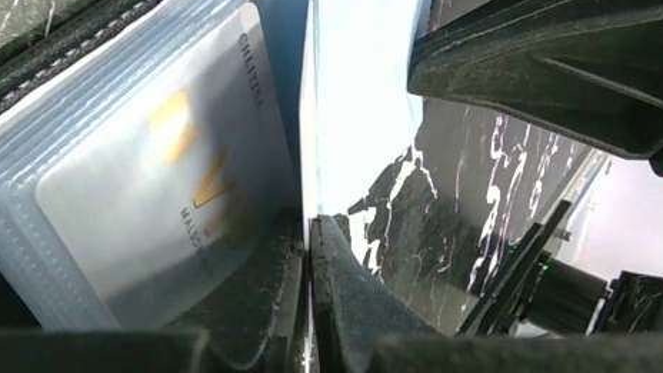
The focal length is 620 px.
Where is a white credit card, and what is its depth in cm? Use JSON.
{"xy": [165, 193], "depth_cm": 11.2}
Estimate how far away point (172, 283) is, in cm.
12.2
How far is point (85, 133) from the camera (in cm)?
9.3
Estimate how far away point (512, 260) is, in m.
0.480
